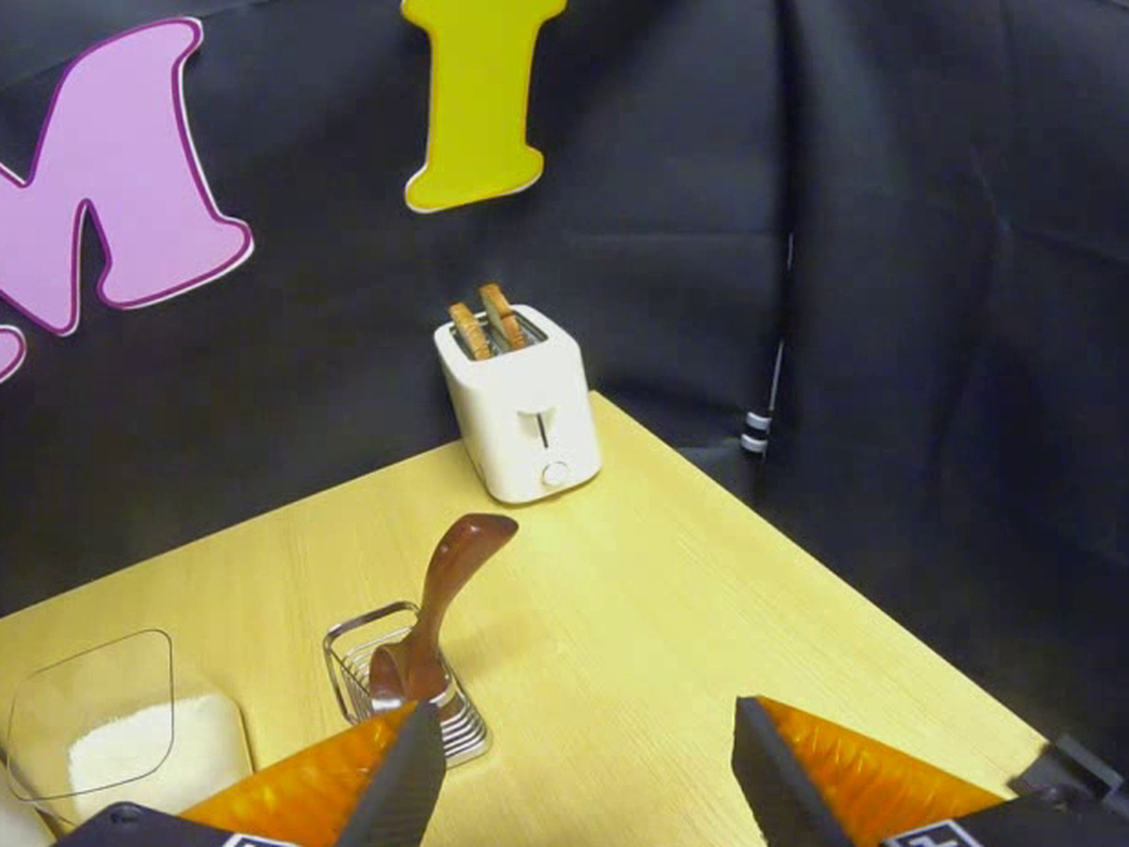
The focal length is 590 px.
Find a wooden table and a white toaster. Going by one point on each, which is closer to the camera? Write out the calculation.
Wooden table: at (633, 596), depth ≈ 47.6 cm
White toaster: at (525, 402), depth ≈ 52.9 cm
Comparison: 47.6 < 52.9
Closer: wooden table
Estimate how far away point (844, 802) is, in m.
0.085
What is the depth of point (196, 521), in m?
0.607
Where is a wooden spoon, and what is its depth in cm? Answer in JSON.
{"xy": [448, 586], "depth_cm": 30.4}
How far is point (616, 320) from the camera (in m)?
0.716
